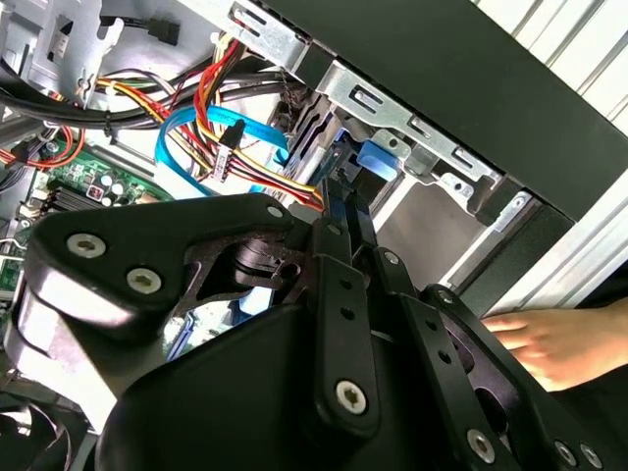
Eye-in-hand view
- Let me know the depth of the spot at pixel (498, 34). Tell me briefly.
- Roughly 125mm from the viewpoint.
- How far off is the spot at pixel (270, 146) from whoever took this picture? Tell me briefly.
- The spot at pixel (270, 146) sits about 296mm away.
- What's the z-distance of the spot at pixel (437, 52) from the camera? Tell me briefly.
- Somewhere near 126mm.
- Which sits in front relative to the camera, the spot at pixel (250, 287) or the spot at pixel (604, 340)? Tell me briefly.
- The spot at pixel (250, 287) is nearer.
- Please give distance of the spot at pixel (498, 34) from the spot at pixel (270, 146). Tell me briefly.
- Roughly 195mm in a straight line.
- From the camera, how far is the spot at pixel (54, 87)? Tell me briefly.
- It's roughly 223mm from the lens.
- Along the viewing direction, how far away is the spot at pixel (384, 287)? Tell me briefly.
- Its depth is about 111mm.
